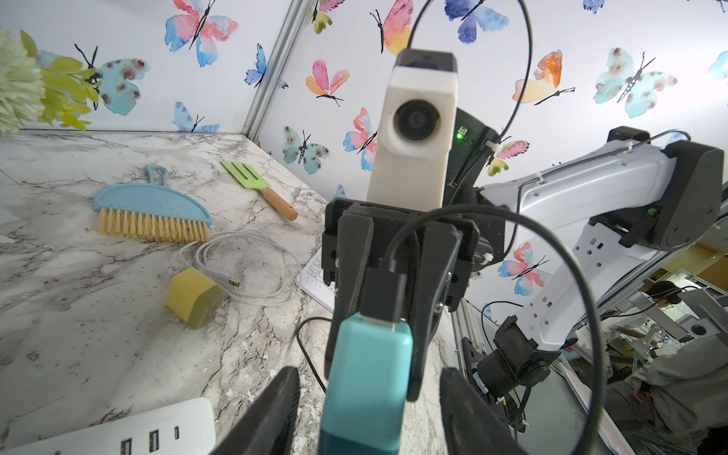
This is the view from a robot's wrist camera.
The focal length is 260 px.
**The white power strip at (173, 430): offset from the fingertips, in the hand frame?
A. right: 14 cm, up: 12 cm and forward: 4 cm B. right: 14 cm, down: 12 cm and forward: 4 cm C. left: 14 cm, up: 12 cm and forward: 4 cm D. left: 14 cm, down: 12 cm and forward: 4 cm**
D.

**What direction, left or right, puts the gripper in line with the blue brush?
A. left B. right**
A.

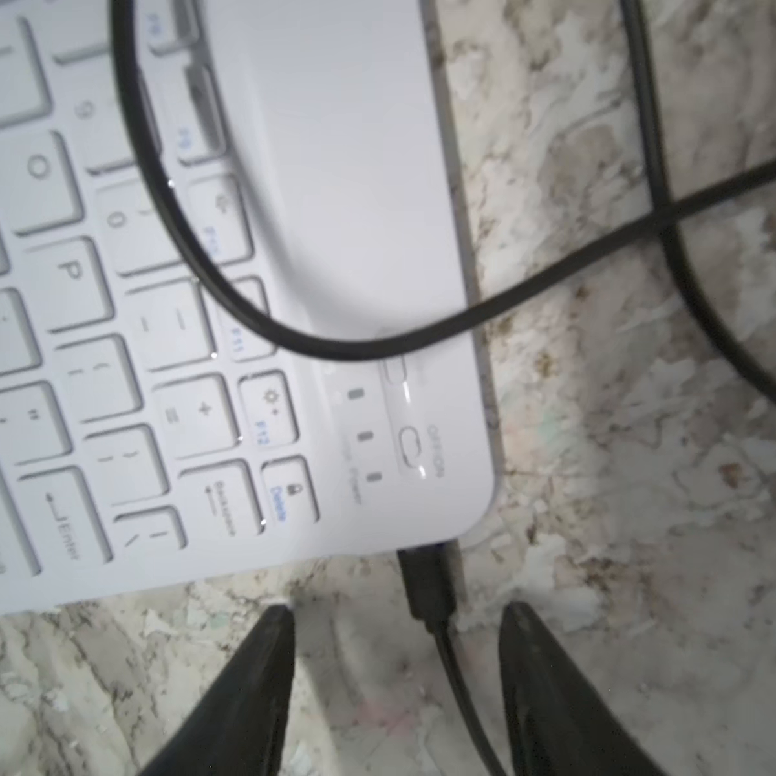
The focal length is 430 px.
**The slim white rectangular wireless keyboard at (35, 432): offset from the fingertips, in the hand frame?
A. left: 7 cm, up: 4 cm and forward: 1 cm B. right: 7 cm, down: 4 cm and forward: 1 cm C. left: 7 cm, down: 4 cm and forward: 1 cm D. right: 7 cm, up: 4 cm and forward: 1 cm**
A.

